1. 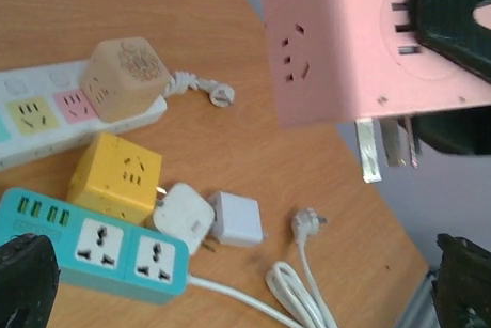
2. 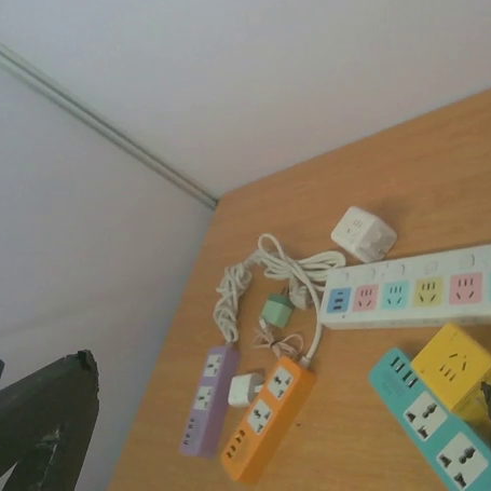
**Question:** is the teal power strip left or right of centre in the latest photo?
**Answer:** Right.

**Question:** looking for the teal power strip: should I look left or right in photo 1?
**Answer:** Left.

